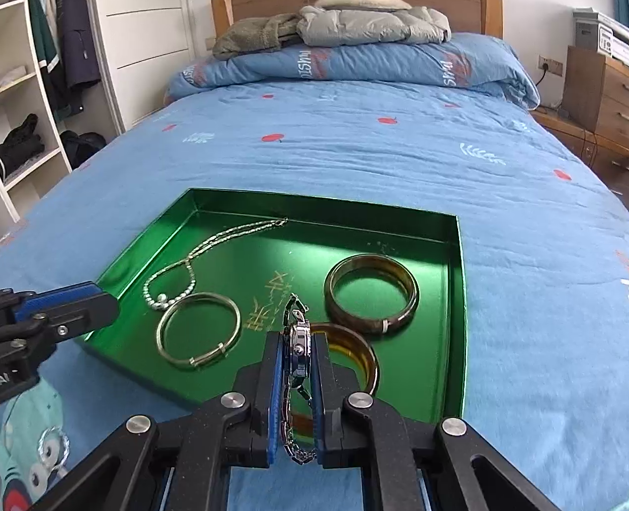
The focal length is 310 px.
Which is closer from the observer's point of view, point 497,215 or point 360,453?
point 360,453

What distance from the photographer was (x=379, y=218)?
11.44 inches

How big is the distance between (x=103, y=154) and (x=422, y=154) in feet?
2.591

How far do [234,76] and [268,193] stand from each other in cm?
105.3

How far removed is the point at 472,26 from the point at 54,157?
2057 mm

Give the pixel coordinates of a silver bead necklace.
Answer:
[185, 267]

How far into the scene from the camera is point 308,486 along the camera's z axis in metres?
0.137

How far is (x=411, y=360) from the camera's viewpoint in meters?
0.197

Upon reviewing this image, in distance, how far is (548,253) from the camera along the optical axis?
27.1cm

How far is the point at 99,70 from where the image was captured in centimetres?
95.3

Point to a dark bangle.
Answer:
[371, 292]

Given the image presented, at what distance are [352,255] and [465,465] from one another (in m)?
0.212

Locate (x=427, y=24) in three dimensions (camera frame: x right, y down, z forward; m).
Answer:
(0.452, -0.890, 0.874)

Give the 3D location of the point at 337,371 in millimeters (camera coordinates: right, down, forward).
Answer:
(8, 38, 95)

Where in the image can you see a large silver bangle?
(170, 320)

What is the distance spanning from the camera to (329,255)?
28.1 centimetres

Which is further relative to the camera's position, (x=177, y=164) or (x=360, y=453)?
(x=177, y=164)

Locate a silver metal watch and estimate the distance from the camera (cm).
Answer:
(299, 339), 10.8 cm

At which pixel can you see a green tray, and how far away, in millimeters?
[451, 320], 211 millimeters

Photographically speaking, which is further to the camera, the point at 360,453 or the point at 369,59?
the point at 369,59

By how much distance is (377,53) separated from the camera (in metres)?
0.943

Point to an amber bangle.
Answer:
(364,354)

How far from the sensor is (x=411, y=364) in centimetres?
19.4
